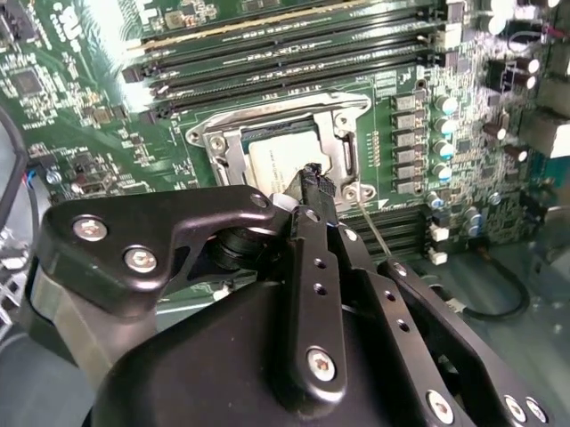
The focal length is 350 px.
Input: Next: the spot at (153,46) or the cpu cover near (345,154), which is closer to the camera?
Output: the spot at (153,46)
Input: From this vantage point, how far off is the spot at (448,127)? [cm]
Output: about 19.2 centimeters
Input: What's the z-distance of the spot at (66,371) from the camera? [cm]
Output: about 22.7 centimeters
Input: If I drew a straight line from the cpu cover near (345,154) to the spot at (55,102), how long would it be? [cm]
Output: about 15.8 centimeters
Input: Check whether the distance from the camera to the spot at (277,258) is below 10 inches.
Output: yes
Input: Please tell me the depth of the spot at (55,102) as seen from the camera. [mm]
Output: about 183 millimeters
